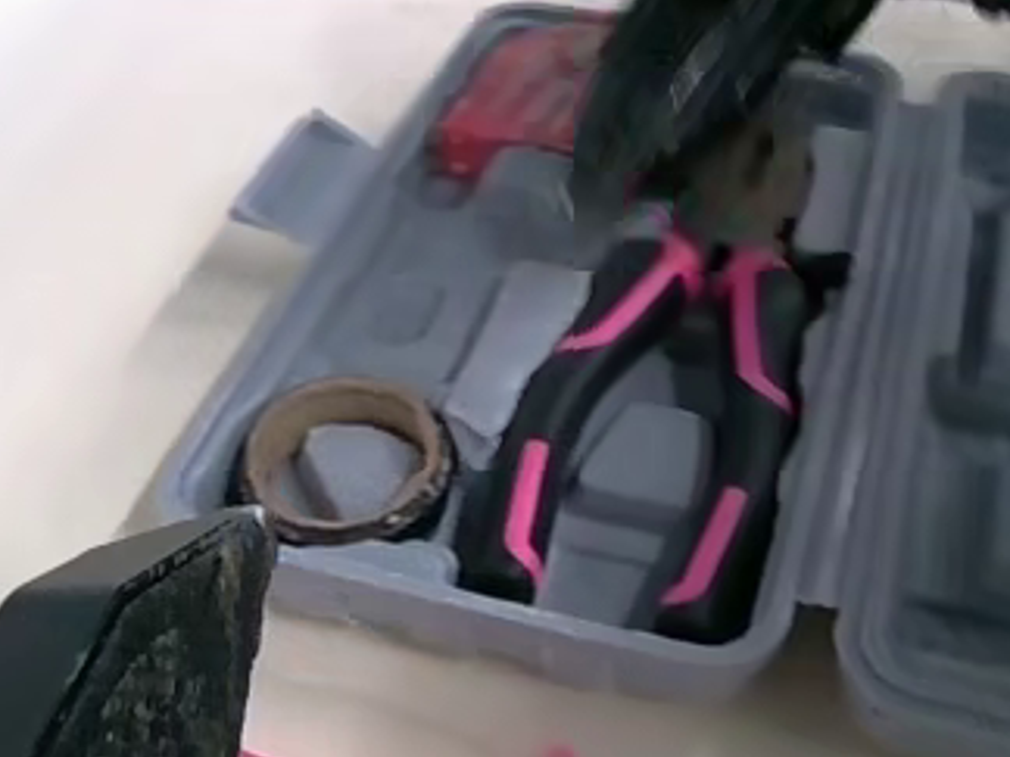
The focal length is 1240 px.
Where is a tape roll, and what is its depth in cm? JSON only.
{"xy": [328, 403], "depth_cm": 24.4}
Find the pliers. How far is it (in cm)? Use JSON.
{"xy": [721, 241], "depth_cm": 27.4}
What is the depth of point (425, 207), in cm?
28.9
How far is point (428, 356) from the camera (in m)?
0.256
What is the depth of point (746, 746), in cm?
20.6
